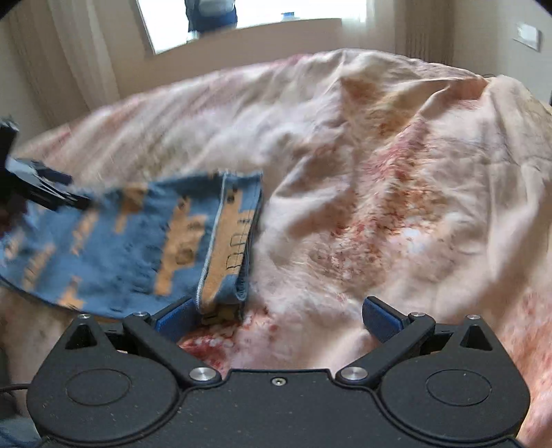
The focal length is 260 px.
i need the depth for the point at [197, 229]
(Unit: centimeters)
Maybe 20.7 cm.
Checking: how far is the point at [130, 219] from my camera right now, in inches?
That's 9.5 in.
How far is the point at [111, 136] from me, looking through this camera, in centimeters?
I'd estimate 38.5 cm.
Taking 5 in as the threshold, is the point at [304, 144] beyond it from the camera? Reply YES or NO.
YES.
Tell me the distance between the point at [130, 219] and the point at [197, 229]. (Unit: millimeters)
Around 96 mm, point to point.
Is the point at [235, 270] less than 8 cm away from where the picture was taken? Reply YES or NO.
NO.
